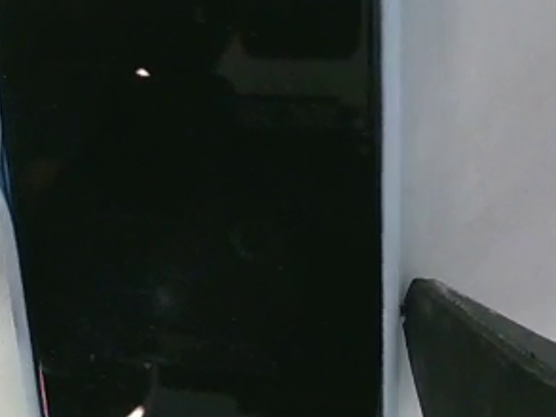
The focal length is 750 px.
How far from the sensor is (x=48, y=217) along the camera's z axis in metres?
0.142

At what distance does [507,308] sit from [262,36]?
0.245 ft

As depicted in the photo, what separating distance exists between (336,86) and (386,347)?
2.15 inches

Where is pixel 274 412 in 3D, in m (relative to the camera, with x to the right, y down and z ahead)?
(-0.001, 0.042, 0.155)

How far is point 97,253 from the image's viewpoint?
0.144 m

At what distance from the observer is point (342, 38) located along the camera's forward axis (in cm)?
13.5

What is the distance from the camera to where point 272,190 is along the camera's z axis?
0.141 metres

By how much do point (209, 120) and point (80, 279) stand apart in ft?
0.138

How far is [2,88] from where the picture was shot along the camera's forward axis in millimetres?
134

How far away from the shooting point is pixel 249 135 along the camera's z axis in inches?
5.41

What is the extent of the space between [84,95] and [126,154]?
0.53 inches

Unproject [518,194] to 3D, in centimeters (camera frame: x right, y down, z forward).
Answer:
(4.6, -0.3, 15.0)

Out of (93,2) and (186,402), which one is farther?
(186,402)

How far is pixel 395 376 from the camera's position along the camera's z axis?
15.9 cm

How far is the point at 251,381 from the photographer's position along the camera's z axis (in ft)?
0.501

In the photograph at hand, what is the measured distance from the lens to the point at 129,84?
13.4cm

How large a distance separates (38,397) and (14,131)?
5.8cm

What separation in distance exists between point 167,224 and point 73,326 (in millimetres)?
31

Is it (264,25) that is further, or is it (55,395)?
(55,395)

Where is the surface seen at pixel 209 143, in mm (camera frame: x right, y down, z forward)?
(-13, -12, 137)
